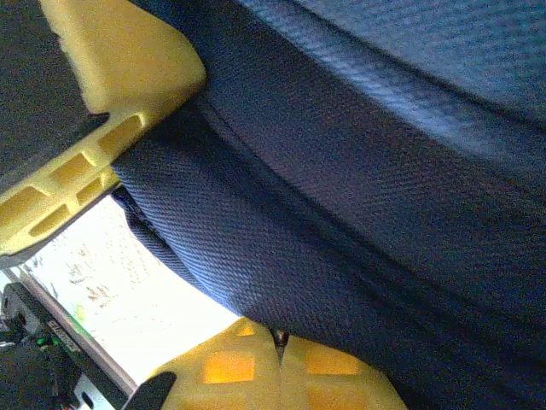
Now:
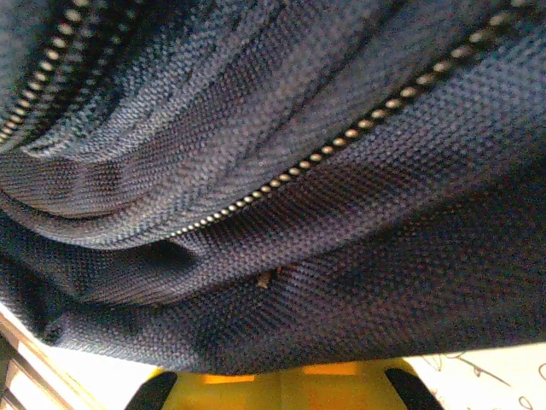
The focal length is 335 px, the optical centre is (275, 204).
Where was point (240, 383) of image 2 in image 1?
on the gripper
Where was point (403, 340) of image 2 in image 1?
moved
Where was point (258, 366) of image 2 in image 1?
on the gripper
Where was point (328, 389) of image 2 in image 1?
on the gripper
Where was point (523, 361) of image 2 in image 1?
out of view
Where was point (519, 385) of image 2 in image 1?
out of view
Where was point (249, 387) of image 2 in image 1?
on the gripper
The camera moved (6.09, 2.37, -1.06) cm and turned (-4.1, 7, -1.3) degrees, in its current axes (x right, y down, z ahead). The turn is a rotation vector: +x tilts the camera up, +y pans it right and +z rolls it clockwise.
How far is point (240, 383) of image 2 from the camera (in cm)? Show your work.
Match in image 1: it moves with the camera, so can't triangulate
Depth: about 5.9 cm
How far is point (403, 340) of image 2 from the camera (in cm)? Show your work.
Match in image 1: it moved, so can't triangulate
Depth: about 6.5 cm
